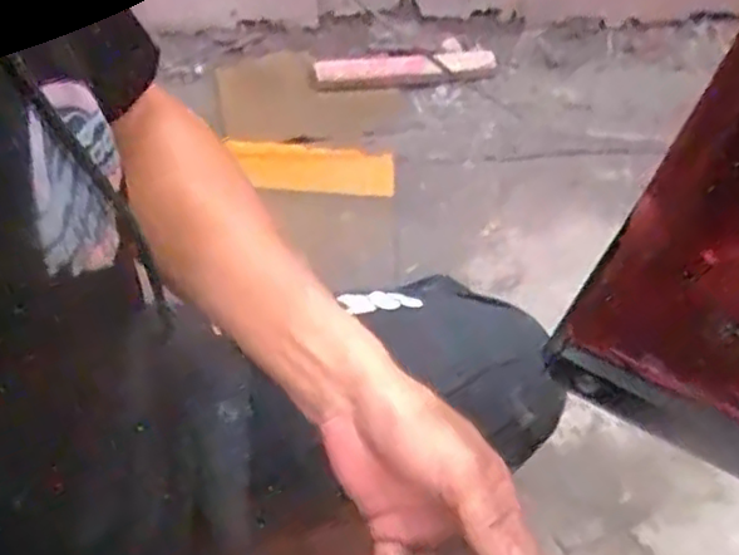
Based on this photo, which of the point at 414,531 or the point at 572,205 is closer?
the point at 414,531

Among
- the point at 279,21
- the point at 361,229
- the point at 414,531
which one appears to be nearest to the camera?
the point at 414,531

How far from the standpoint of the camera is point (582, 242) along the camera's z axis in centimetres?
106.8

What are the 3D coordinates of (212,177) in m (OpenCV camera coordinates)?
(-0.096, -0.061, 0.478)

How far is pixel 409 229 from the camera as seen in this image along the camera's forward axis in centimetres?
101.1

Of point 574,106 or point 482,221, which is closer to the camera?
point 482,221

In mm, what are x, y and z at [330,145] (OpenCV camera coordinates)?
(-53, -182, 1069)

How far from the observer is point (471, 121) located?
111.9 centimetres

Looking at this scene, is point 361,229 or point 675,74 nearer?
point 361,229

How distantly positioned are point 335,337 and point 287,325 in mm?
29

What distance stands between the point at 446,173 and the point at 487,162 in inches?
2.63

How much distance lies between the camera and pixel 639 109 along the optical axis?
1.156m

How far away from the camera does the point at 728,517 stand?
2.619 ft

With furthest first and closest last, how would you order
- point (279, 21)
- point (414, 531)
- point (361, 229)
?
point (279, 21), point (361, 229), point (414, 531)

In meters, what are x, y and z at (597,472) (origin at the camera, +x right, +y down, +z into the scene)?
(0.244, 0.208, 0.832)

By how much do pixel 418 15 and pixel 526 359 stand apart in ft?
2.238

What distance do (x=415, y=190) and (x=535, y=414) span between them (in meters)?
0.475

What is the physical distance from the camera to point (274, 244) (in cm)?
46.4

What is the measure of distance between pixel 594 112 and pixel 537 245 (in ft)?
0.730

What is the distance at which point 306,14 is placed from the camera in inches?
44.62

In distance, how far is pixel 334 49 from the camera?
1.142 m

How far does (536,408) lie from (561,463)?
0.232m

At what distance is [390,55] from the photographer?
3.702 ft
